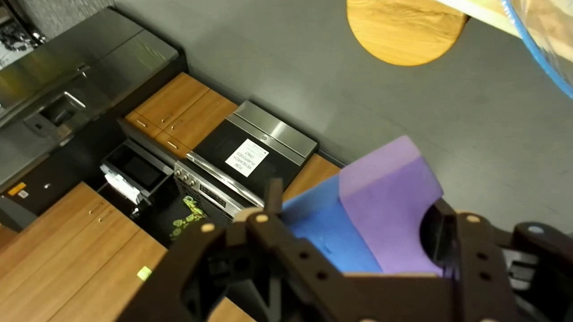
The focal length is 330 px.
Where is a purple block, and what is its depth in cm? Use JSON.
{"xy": [391, 189], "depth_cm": 13.3}
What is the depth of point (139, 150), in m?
2.72
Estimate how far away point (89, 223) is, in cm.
254.4
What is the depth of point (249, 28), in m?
2.15
